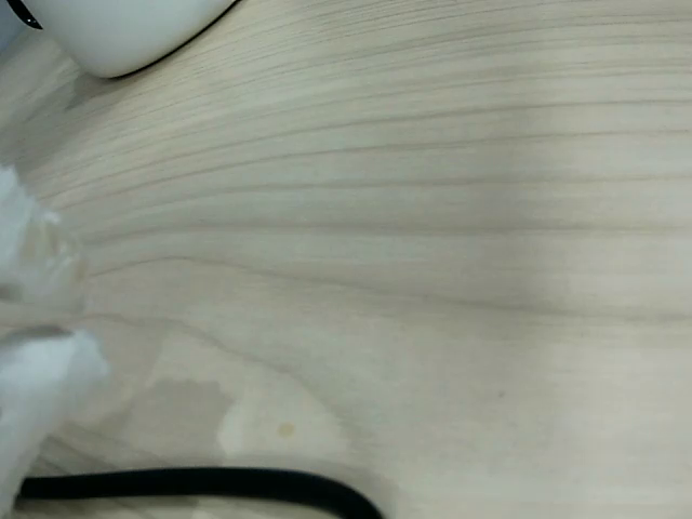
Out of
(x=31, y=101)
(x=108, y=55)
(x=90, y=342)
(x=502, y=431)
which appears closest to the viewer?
(x=502, y=431)

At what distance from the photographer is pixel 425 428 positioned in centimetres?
7.8

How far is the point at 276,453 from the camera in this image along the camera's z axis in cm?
8.5

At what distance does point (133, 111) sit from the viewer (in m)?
0.177

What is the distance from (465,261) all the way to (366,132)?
40mm

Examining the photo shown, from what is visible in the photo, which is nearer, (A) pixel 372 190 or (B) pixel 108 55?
(A) pixel 372 190

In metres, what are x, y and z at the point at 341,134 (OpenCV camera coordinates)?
(-0.007, -0.027, 0.122)

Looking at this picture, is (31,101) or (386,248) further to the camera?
(31,101)

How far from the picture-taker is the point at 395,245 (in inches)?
3.89

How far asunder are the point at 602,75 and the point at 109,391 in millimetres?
106

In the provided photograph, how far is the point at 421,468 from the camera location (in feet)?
0.247

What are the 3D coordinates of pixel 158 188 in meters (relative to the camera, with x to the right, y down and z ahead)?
(-0.050, -0.020, 0.141)

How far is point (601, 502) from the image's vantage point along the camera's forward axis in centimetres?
6.3

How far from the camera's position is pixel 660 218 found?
81 millimetres

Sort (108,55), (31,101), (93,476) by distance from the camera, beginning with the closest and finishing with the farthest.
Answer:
1. (93,476)
2. (108,55)
3. (31,101)

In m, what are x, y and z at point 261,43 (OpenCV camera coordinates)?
(-0.032, -0.064, 0.166)

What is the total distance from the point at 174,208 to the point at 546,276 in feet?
0.274

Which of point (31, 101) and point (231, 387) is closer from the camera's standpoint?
point (231, 387)

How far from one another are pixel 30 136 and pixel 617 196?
22.6 centimetres

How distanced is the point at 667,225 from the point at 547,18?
61 mm

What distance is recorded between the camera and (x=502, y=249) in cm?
9.0

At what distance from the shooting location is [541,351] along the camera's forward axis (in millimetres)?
78

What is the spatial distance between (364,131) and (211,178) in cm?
3.6
